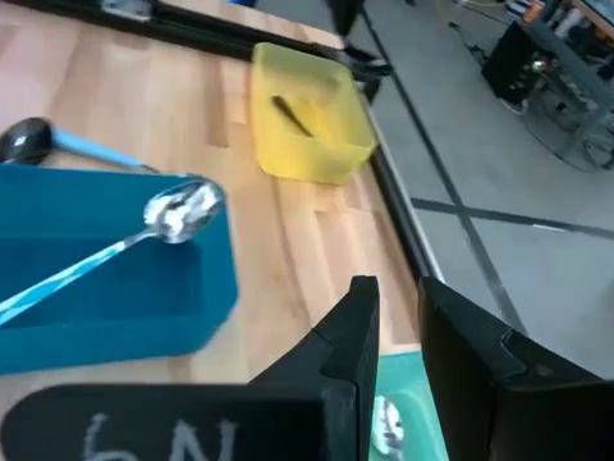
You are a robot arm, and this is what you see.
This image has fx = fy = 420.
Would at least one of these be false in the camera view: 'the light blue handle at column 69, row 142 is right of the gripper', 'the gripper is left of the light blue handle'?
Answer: yes
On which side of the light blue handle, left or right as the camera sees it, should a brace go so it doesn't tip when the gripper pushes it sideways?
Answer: left
